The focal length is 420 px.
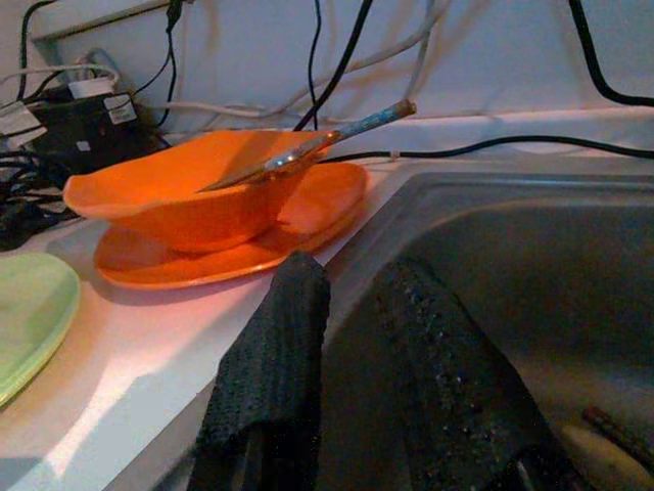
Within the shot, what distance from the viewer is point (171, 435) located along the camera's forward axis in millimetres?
159

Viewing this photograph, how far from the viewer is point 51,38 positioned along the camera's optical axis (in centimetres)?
62.3

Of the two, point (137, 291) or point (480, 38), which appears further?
point (480, 38)

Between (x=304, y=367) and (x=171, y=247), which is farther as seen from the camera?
(x=171, y=247)

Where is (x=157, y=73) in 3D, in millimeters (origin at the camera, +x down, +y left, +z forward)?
(-227, 225, 550)

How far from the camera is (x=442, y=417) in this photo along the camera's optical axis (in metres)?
0.061

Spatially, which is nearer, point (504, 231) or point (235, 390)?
point (235, 390)

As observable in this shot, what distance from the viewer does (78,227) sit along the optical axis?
1.360 feet

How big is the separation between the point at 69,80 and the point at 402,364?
0.698m

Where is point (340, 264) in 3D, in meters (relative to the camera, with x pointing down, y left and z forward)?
(0.014, -0.009, 0.258)

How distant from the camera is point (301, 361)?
0.217ft

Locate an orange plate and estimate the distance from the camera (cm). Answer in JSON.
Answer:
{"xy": [306, 214], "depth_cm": 31.2}

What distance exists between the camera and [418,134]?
1.338 ft

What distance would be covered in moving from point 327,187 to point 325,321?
264mm

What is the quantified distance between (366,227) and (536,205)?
12.4 cm

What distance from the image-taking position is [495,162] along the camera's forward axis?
36.4 cm

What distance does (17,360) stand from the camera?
22.4 cm

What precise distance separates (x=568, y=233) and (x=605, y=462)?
0.161 metres
